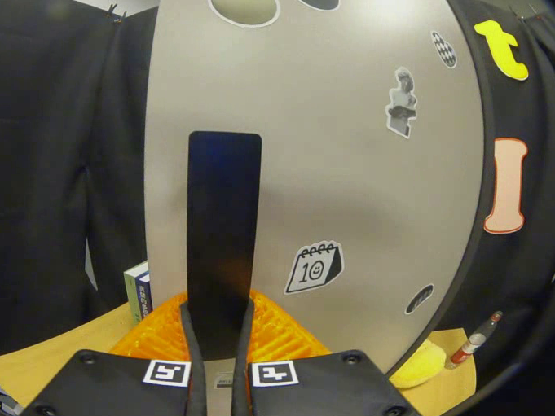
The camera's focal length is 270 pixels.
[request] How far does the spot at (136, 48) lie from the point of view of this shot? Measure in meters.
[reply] 0.762 m
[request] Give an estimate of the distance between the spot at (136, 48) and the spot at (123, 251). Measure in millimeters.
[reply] 949 mm
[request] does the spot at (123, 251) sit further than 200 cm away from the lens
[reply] No
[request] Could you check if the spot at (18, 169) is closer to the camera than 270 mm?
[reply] No
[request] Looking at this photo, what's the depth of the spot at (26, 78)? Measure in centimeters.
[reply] 49.2 cm
